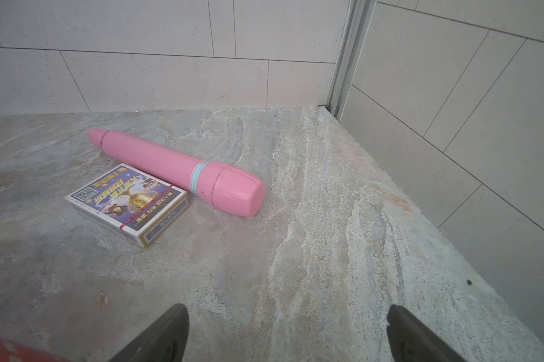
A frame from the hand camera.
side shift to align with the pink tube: 5.8 cm to the left
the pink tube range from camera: 19.7 cm
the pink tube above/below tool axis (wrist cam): 0.7 cm up
